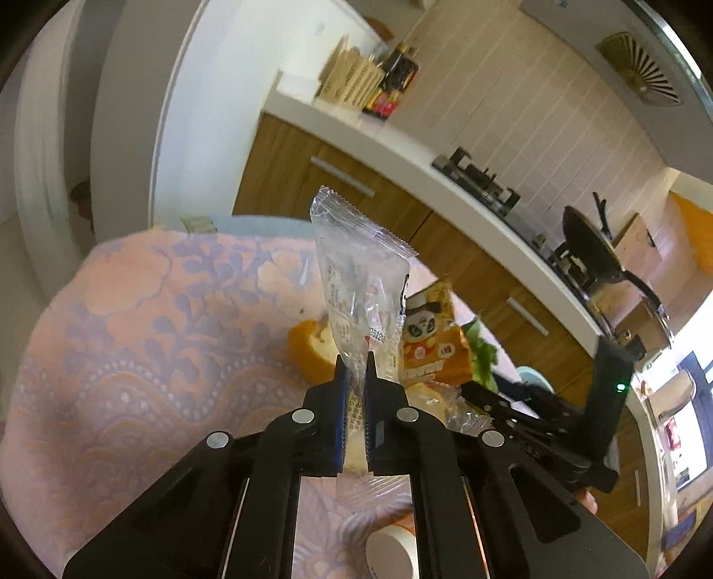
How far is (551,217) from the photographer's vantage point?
848 mm

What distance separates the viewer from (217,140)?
1.291ft

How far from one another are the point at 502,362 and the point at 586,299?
1.845 ft

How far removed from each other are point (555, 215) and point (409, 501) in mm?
1104

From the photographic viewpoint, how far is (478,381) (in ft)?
0.720

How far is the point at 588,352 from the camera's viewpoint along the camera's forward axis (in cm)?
47.1

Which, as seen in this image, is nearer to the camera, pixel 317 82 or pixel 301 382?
pixel 301 382

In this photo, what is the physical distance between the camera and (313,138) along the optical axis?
1.500 ft

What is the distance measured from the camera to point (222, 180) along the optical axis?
49.5 cm

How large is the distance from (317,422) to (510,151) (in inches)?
42.30

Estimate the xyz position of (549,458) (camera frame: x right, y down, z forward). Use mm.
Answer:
(134, 114, 129)

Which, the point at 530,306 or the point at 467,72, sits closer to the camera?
the point at 530,306

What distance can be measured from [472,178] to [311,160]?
0.424 m

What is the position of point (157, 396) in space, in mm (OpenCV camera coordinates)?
(-131, 67, 137)

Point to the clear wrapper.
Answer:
[361,276]

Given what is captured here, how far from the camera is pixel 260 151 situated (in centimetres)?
50.6

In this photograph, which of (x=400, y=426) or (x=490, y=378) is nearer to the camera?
(x=400, y=426)

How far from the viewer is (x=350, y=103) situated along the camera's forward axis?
0.572 m
